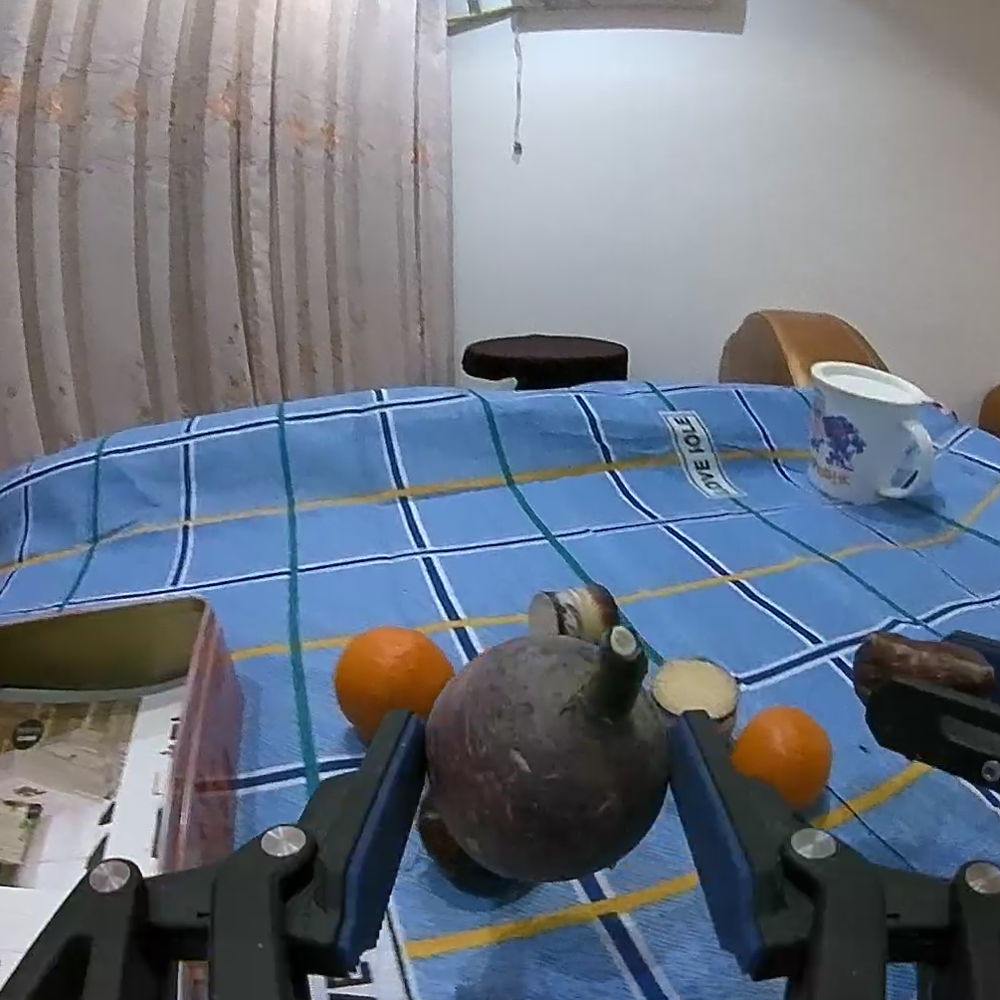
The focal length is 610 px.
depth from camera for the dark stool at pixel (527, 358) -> 2.059 m
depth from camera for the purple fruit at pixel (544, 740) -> 0.101 m
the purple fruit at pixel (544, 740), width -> 0.044 m
